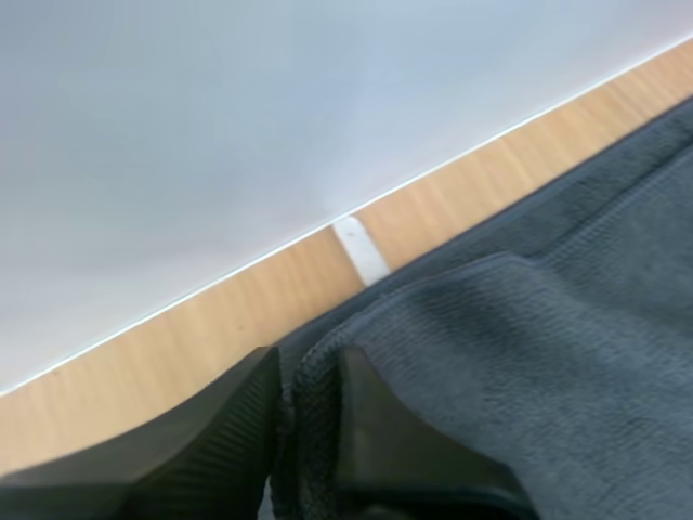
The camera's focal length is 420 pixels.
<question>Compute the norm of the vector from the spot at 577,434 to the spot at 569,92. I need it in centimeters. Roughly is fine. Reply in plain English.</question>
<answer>A straight line from the spot at 577,434 to the spot at 569,92 would be 13 cm long.</answer>
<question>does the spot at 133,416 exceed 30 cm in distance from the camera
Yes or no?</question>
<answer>No</answer>
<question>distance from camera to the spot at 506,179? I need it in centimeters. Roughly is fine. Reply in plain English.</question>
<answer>The depth of the spot at 506,179 is 17 cm.</answer>
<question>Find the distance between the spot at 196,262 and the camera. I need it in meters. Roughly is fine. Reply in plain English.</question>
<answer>The spot at 196,262 is at a depth of 0.15 m.</answer>
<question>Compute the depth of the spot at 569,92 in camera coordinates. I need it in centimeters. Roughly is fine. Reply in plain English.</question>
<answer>The spot at 569,92 has a depth from the camera of 17 cm.</answer>
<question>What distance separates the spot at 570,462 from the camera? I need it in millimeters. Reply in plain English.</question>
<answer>The depth of the spot at 570,462 is 135 mm.</answer>
